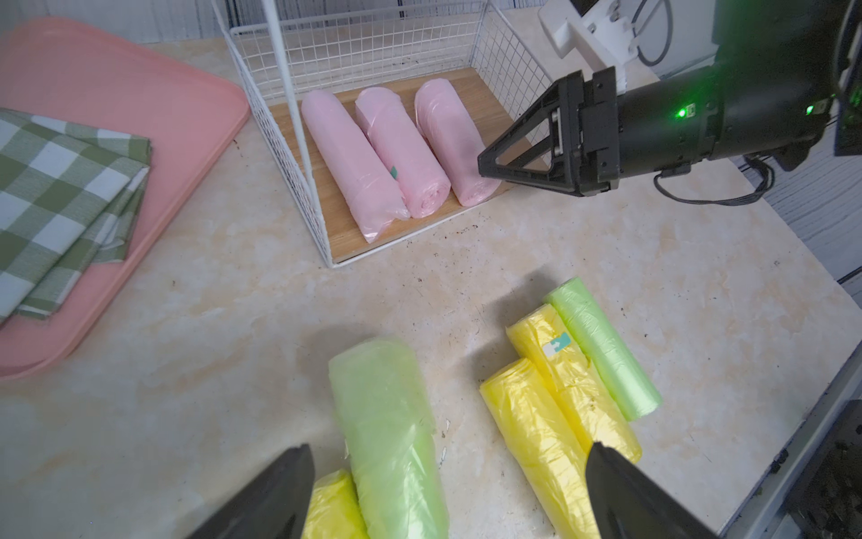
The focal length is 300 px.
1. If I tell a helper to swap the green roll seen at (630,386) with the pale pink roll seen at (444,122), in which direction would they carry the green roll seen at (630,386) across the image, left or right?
Left.
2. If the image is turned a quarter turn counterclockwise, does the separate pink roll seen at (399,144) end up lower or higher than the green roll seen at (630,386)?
Lower.
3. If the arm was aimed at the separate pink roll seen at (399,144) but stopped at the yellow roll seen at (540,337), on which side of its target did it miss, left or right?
Right.
